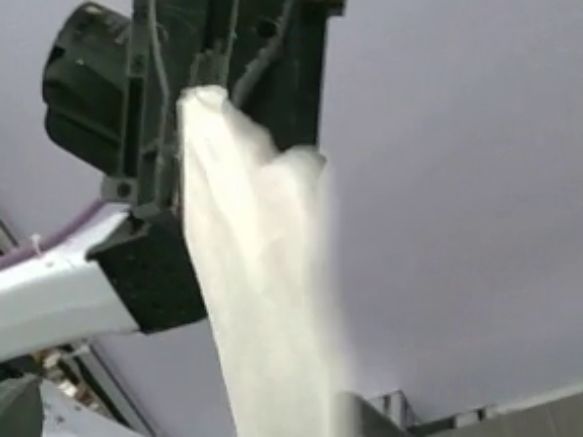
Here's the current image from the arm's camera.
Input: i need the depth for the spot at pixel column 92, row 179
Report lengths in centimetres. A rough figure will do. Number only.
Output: 77
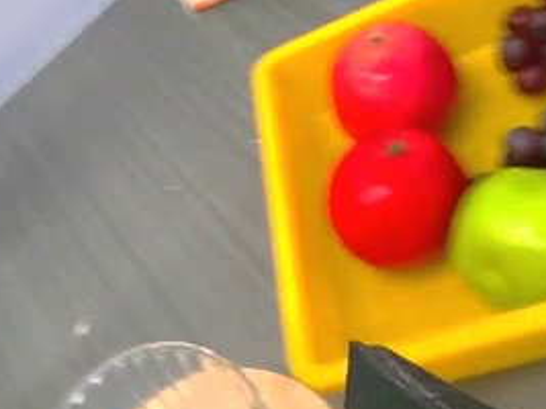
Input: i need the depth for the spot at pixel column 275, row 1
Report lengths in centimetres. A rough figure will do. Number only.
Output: 68
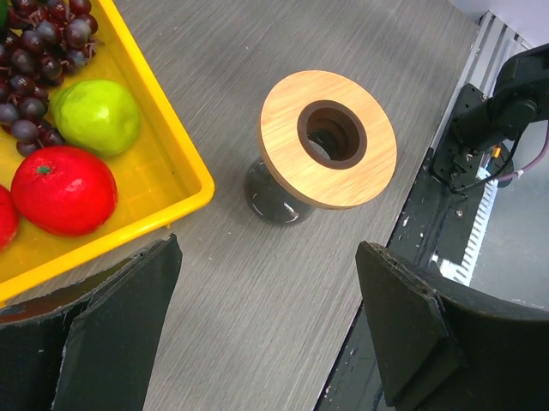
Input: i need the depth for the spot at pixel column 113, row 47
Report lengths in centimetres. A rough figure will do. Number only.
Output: 35
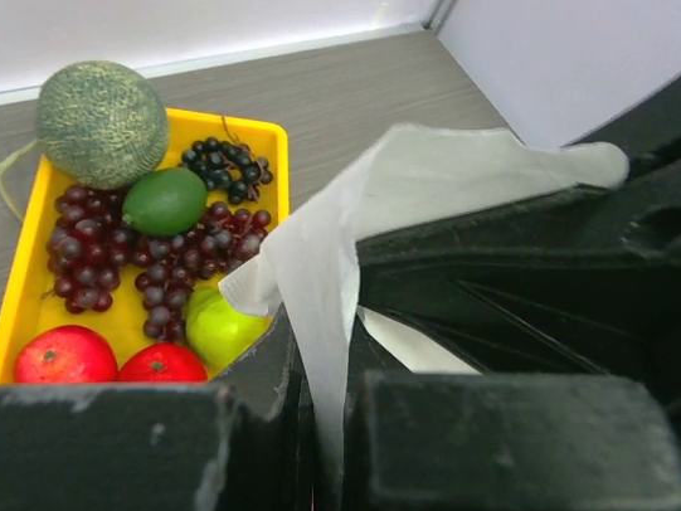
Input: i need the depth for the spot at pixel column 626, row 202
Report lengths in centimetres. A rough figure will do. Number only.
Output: 9
